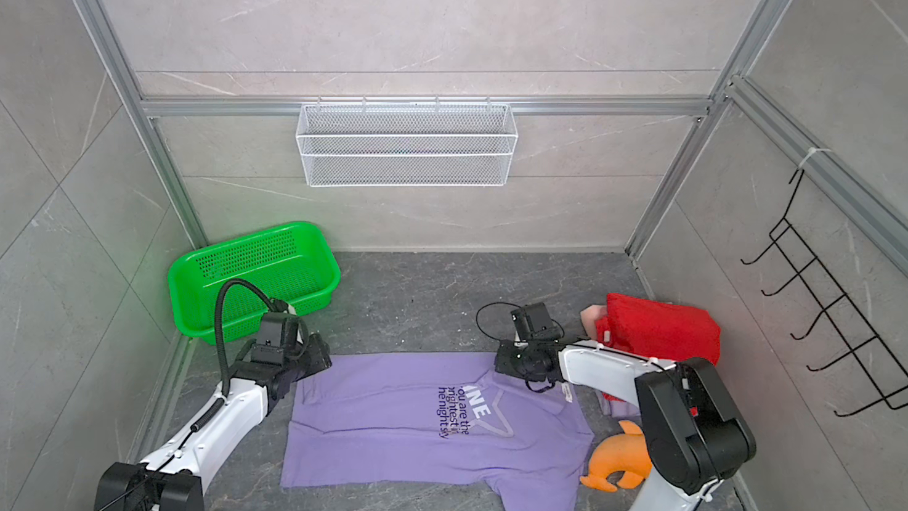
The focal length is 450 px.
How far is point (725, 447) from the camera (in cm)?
49.2
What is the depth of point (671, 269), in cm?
111.7
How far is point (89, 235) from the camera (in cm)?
81.5
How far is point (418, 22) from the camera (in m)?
0.820
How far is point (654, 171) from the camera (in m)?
1.077
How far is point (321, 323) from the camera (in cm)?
108.7
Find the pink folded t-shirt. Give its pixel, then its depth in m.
(589, 315), 1.073 m
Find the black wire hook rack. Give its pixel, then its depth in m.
(896, 389), 0.598 m
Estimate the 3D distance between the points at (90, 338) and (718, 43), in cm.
130.3
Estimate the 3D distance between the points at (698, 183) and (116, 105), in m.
1.256
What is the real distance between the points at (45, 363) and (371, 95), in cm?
75.6
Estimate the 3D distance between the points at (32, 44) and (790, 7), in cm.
125.2
